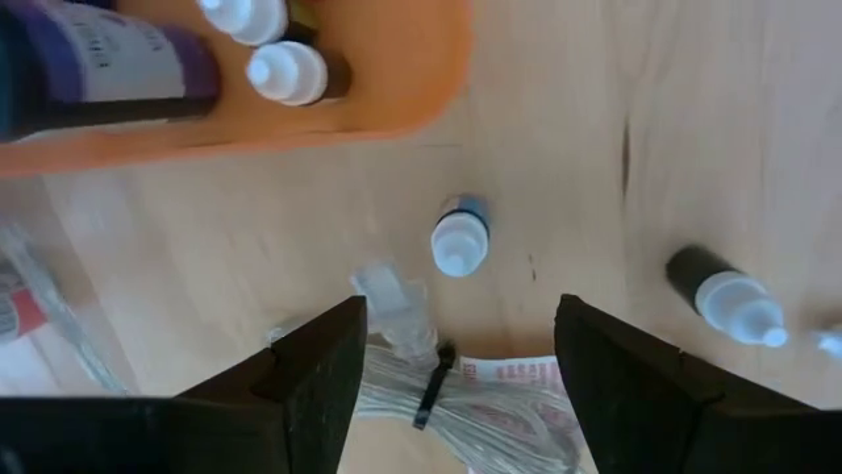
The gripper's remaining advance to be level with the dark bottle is 0.8 inches.
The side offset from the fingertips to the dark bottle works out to 3.2 inches to the right.
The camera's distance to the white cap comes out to 4.8 inches.
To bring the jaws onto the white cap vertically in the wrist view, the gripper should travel 0.5 inches up.
